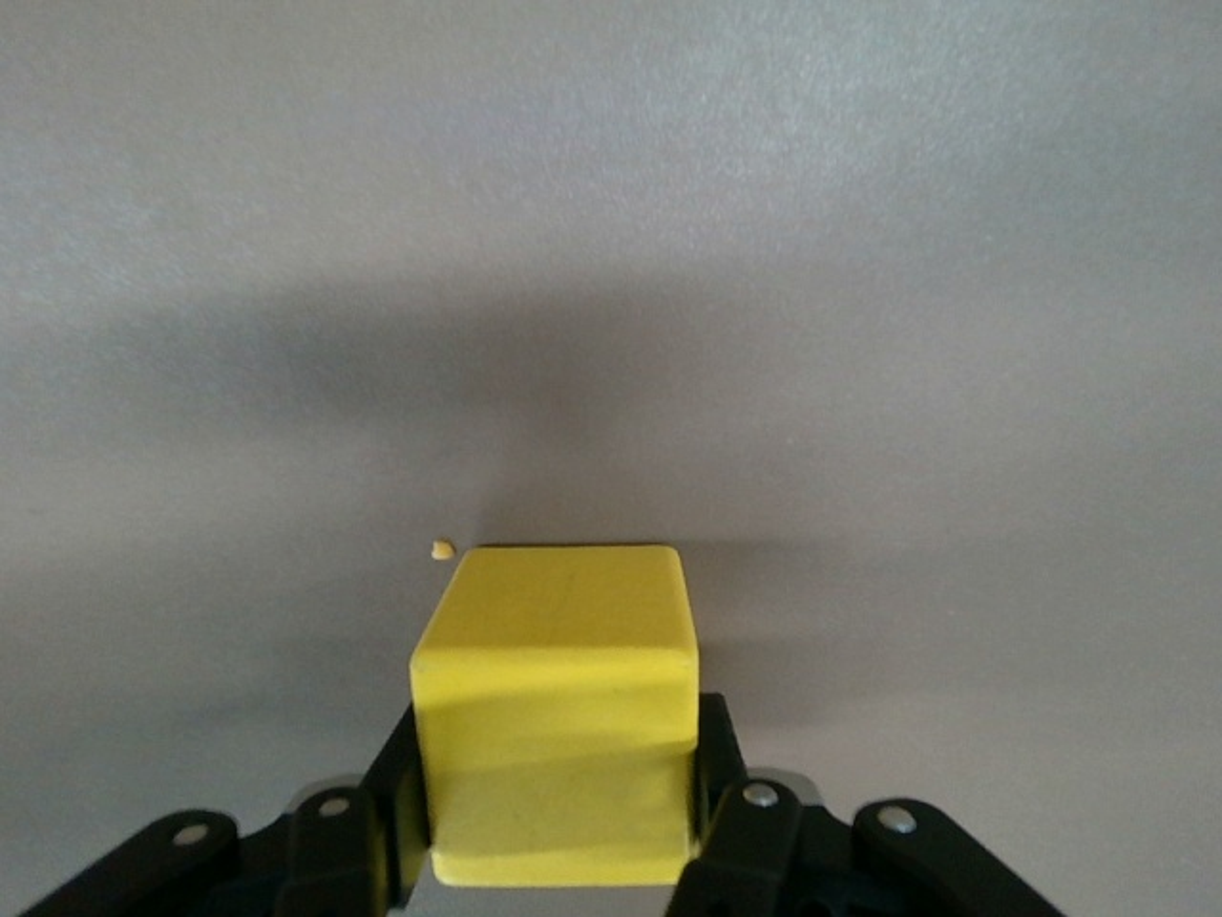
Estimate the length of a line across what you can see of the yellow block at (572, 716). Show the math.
Real size ≈ 4.7 cm
Edges: (417, 716), (695, 716)
Apparent size = 695 − 417 = 278 px
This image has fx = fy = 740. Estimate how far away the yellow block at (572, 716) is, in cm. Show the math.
Depth = focal length × real size / apparent size = 740 × 4.7 / 278 = 12.5 cm
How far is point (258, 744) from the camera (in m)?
0.184
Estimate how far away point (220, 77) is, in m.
0.138
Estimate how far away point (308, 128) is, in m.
0.140
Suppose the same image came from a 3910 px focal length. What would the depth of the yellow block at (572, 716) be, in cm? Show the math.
Depth = focal length × real size / apparent size = 3910 × 4.7 / 278 = 66.1 cm
